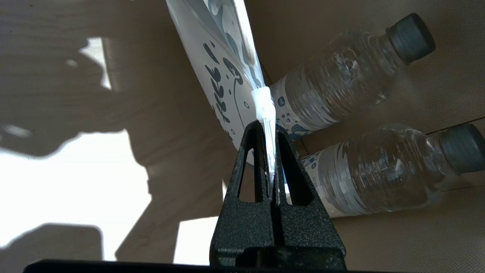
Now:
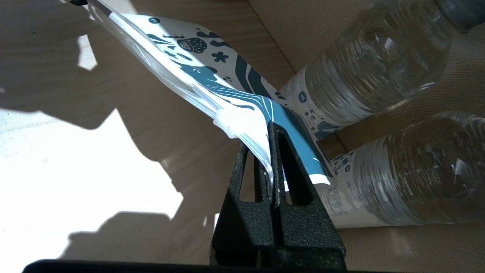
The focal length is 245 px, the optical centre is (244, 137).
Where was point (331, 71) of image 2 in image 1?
[308, 82]
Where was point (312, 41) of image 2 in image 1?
[288, 56]
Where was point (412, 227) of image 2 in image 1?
[361, 218]
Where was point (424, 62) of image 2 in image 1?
[379, 83]
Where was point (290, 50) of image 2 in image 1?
[267, 62]
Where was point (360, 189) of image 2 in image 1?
[323, 183]
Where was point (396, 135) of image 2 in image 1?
[354, 140]
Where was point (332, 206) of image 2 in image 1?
hidden
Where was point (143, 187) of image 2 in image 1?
[128, 171]
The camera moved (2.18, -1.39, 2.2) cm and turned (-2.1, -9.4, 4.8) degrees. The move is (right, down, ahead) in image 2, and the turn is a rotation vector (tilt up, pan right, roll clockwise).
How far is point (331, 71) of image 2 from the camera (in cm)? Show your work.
Same point in image 1: (308, 82)
Lens distortion: small
Without the rotation = (308, 82) rotated by (2.1, 9.4, -4.8) degrees = (348, 62)
Disparity in x = 348 − 331 = 17 px
Pixels from centre = 348 − 244 = 104 px
Depth = (focal length × move right − pixels from centre × move ahead) ÷ disparity = (245 × 2.18 − 104 × 2.2) ÷ 17 = (534.1 − 228.8) ÷ 17 = 305.3 ÷ 17 = 18.0 cm
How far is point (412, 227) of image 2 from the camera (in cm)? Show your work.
Same point in image 1: (361, 218)
Lens distortion: small
Without the rotation = (361, 218) rotated by (2.1, 9.4, -4.8) degrees = (420, 203)
Disparity in y = 203 − 227 = -24 px
Pixels from centre = 203 − 137 = 66 px
Depth = (focal length × move down − pixels from centre × move ahead) ÷ disparity = (245 × (-1.39) − 66 × 2.2) ÷ (-24) = (-340.55 − 145.2) ÷ (-24) = -485.75 ÷ (-24) = 20.2 cm
